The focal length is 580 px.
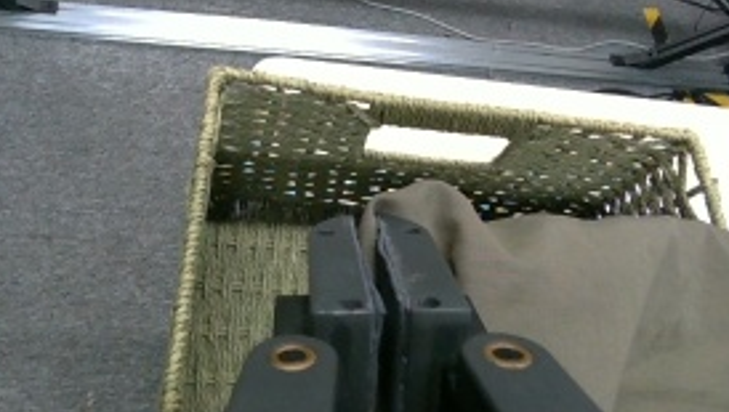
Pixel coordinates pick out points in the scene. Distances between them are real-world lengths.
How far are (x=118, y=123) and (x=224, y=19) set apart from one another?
1.191ft

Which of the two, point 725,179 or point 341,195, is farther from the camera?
point 725,179

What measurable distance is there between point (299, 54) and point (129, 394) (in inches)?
31.42

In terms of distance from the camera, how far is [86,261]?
0.960 metres

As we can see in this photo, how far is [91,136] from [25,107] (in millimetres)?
142

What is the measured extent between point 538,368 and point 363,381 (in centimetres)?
2.4

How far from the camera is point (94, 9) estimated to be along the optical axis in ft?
3.989

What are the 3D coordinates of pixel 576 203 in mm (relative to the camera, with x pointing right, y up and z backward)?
(135, 1, -383)

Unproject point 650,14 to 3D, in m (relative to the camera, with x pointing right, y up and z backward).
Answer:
(0.797, 0.536, -1.700)

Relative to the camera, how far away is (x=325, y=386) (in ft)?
0.213

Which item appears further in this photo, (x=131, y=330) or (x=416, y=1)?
(x=416, y=1)

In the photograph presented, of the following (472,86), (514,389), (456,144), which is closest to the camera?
(514,389)

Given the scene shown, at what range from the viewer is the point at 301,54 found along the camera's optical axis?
1.301m

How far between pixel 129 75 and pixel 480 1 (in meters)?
0.918

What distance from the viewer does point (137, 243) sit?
998 millimetres

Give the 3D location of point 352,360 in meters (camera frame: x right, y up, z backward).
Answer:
(-0.002, -0.021, -0.080)

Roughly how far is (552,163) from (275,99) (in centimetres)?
16.5

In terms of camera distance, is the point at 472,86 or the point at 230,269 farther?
the point at 472,86

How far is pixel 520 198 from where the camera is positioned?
0.377 m

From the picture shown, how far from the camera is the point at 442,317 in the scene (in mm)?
79

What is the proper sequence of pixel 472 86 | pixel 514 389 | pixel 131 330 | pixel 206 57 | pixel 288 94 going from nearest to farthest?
pixel 514 389
pixel 288 94
pixel 472 86
pixel 131 330
pixel 206 57

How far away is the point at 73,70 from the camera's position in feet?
3.719

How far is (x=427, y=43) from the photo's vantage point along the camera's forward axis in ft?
4.630
